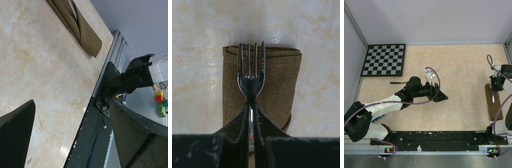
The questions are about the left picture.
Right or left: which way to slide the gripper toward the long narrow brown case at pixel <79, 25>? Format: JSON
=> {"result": "right"}
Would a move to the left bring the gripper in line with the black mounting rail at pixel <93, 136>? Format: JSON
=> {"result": false}
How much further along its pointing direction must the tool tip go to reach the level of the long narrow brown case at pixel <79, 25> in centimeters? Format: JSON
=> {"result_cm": 32.9}
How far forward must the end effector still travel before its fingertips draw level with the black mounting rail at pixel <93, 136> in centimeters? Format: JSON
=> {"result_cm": 6.8}
